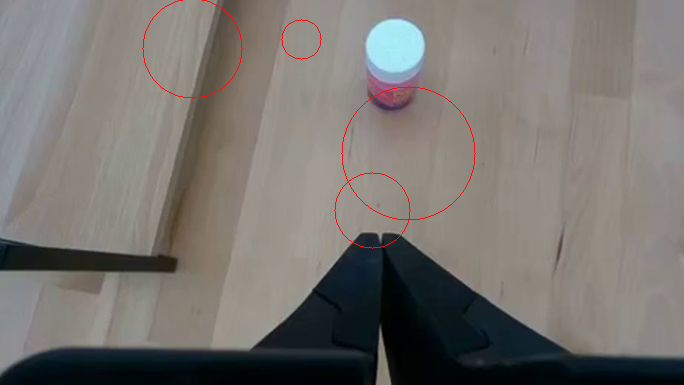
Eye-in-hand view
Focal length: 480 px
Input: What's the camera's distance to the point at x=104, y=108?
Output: Maybe 34.9 cm.
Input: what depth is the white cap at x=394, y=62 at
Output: Roughly 31.2 cm.
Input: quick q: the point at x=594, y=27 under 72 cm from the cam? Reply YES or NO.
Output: YES.
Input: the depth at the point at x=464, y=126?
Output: I'd estimate 37.6 cm.
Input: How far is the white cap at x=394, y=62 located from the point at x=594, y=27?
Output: My estimate is 19.3 cm.
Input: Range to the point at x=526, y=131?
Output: It's about 37.2 cm away.
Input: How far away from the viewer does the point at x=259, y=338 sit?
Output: Looks like 35.6 cm.
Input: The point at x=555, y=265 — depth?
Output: I'd estimate 35.1 cm.
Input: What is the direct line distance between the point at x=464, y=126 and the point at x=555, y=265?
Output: Straight line: 12.3 cm.
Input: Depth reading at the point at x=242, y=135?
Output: It's about 38.7 cm away.
